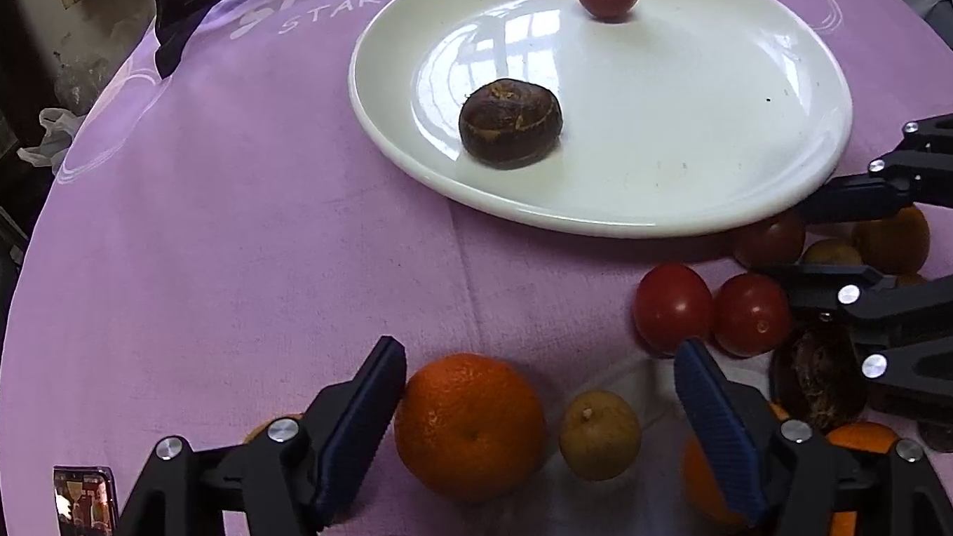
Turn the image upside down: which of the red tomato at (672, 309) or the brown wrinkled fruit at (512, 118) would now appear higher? the red tomato
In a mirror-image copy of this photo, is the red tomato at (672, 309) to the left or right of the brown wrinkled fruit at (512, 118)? left
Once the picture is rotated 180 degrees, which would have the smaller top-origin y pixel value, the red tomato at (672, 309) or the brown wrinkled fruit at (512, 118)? the red tomato
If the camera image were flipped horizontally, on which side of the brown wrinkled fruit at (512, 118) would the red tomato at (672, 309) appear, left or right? left
